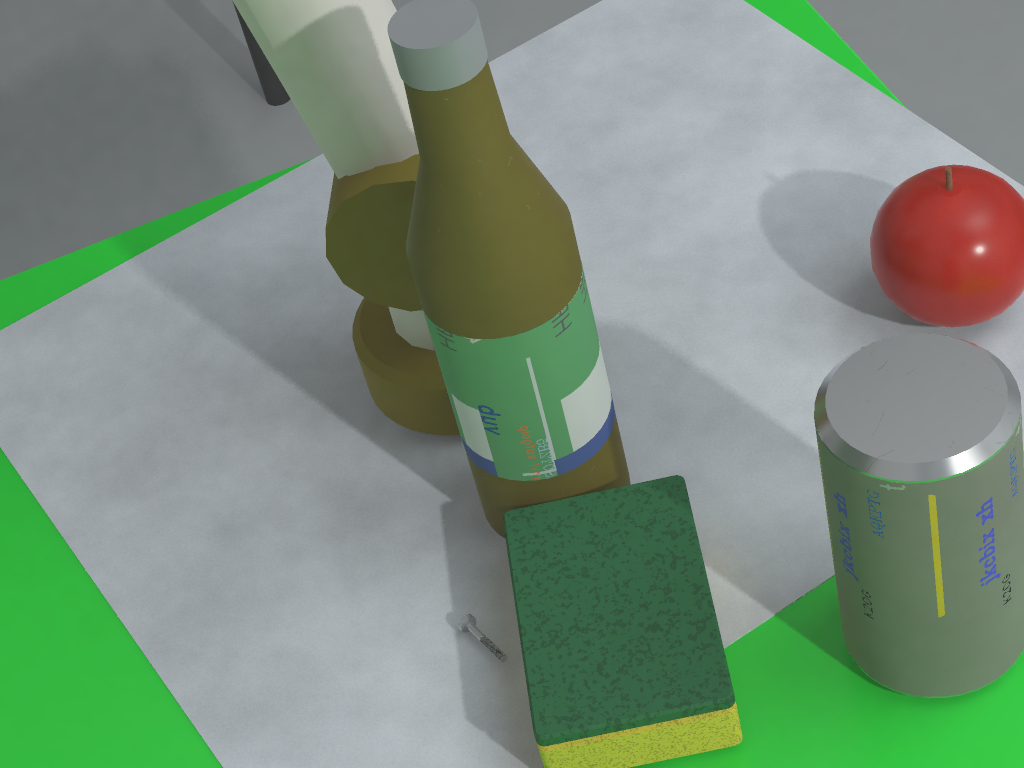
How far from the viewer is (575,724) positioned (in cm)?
74.8

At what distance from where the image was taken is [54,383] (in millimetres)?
969

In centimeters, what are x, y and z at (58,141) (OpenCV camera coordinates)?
(-47.8, -25.5, 228.5)

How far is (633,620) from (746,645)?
48 millimetres

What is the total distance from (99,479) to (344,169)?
19.1cm

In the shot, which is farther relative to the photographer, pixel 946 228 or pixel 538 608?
pixel 946 228

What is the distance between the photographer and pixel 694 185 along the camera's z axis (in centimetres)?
98.1

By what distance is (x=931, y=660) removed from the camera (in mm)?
743

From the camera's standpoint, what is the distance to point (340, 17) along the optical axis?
0.775m

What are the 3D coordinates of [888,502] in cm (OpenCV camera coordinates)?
(12.0, 3.8, 69.0)

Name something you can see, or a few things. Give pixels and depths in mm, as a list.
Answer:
- can (925, 511): 689 mm
- bottle (500, 279): 747 mm

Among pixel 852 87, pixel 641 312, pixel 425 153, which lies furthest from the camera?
pixel 852 87

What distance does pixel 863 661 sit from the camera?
2.514ft

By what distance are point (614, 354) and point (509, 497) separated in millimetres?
112

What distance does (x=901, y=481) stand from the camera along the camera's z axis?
68.1 cm

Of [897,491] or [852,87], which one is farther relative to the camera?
[852,87]

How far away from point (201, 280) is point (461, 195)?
295mm

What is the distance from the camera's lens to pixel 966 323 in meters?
0.867
